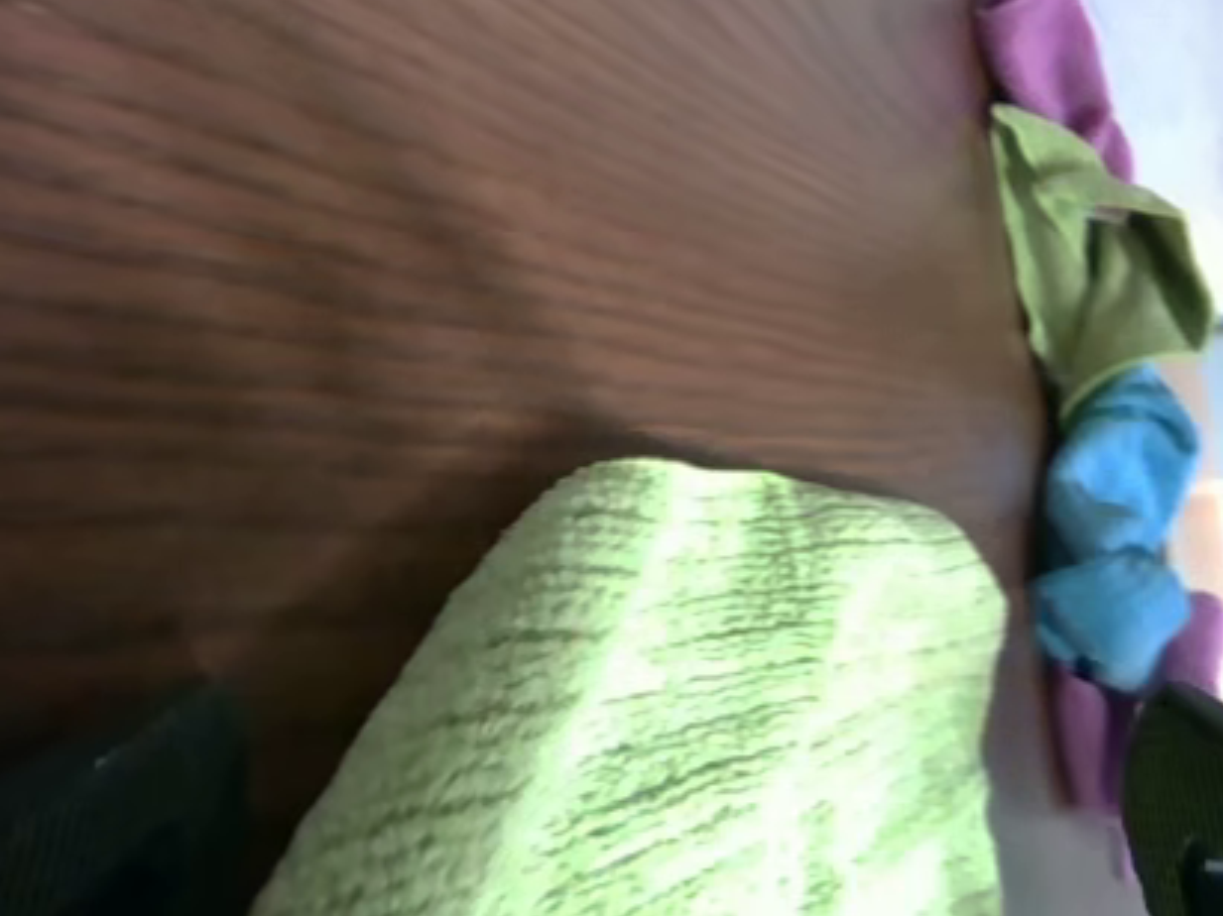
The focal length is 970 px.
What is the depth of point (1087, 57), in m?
0.521
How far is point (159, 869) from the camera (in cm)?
8.3
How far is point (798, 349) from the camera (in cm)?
25.0
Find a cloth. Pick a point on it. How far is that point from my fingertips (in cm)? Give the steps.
Where the fingertips would meet: pixel (664, 730), depth ≈ 9.5 cm
Cloth: pixel (1034, 19), depth ≈ 49.7 cm
Ahead = object depth - fingertip depth = 49.7 - 9.5 = 40.2 cm
Right of the fingertips ≈ 18.7 cm
Down from the fingertips ≈ -22.5 cm
Straight-line distance = sqrt(ahead^2 + right^2 + down^2) = sqrt(40.2^2 + 18.7^2 + (-22.5)^2) = 49.7 cm
